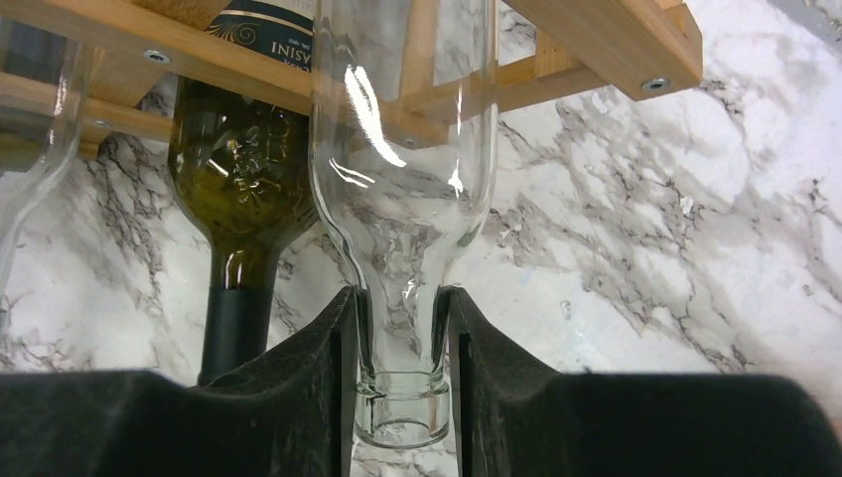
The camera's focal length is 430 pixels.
Would the rack at pixel (624, 44) mostly fit inside a crop of the image's left half? no
Trimming one side off the image so that the part of the rack at pixel (624, 44) is cut out, which side goes, the left or right? right
